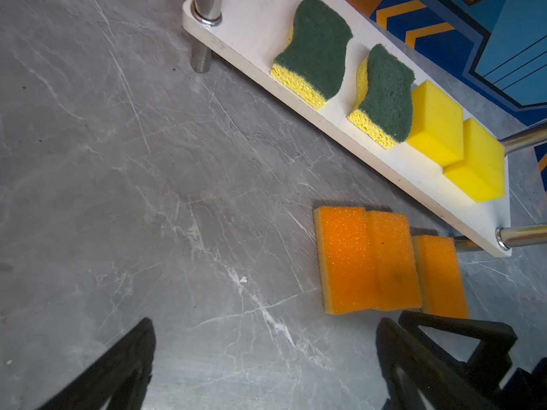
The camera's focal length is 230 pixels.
The camera depth at the point at <222, 359> is 21.8 cm.
The point at <344, 217> sits 28.9 cm from the camera.
Relative to the camera, the point at <242, 179> sits at a depth of 26.8 cm.
The distance from the camera to the point at <501, 97> is 60.2 cm.
